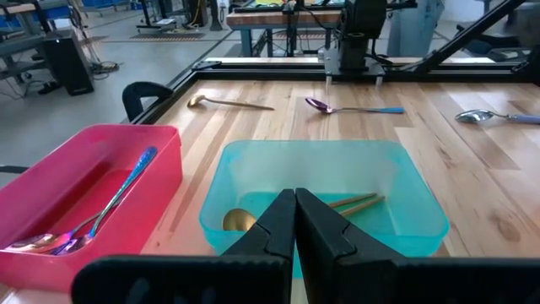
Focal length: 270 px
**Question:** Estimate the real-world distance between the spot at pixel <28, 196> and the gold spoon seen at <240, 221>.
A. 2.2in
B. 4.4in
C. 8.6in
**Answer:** C. 8.6in

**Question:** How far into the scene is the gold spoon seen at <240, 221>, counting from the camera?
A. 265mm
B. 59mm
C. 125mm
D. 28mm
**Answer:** A. 265mm

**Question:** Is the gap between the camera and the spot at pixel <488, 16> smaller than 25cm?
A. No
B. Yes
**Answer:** A. No

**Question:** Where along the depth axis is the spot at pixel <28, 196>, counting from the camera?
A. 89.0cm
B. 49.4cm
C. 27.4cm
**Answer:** C. 27.4cm

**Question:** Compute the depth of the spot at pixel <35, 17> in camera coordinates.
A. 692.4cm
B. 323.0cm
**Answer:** B. 323.0cm

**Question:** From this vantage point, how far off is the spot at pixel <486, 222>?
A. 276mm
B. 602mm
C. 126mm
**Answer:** A. 276mm

